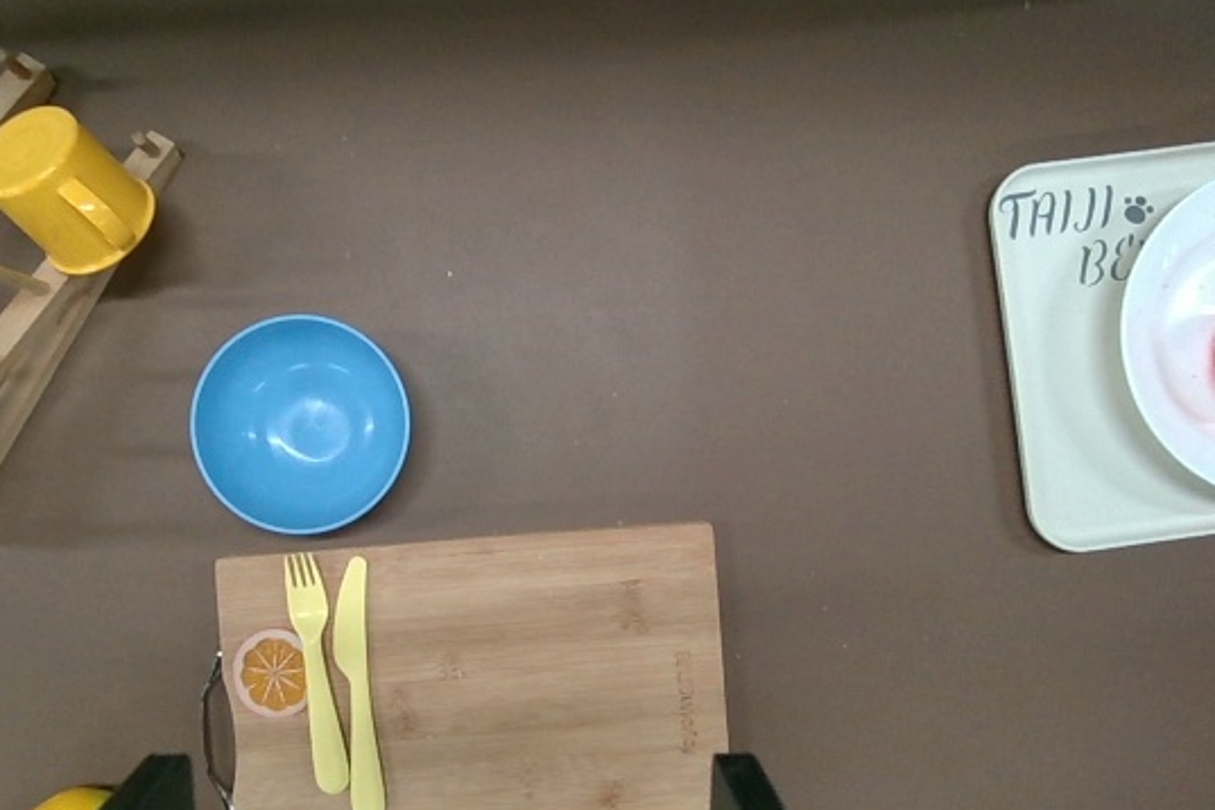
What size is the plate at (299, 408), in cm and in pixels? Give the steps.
Physical size ≈ 13.8 cm
Edge pixels: (299, 315), (299, 532)
Apparent size = 532 − 315 = 217 px
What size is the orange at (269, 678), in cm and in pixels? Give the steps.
Physical size ≈ 5.7 cm
Edge pixels: (269, 630), (269, 716)
Apparent size = 716 − 630 = 86 px
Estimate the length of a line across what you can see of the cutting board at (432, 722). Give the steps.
Physical size ≈ 32.1 cm
Edge pixels: (237, 737), (722, 700)
Apparent size = √((722 − 237)² + (737 − 700)²) = 486 px
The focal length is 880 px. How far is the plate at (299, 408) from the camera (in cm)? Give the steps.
Depth = focal length × physical size / apparent size = 880 × 13.8 / 217 = 56.0 cm
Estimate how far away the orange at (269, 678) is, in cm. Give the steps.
Depth = focal length × physical size / apparent size = 880 × 5.7 / 86 = 58.3 cm
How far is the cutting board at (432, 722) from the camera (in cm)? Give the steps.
Depth = focal length × physical size / apparent size = 880 × 32.1 / 486 = 58.1 cm
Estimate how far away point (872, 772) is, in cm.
59.5
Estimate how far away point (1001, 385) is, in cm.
60.0
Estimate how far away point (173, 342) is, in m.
0.59
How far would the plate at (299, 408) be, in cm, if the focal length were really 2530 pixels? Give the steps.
Depth = focal length × physical size / apparent size = 2530 × 13.8 / 217 = 160.9 cm
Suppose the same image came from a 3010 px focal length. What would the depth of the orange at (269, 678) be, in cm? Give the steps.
Depth = focal length × physical size / apparent size = 3010 × 5.7 / 86 = 199.5 cm
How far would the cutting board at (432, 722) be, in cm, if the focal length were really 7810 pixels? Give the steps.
Depth = focal length × physical size / apparent size = 7810 × 32.1 / 486 = 515.8 cm
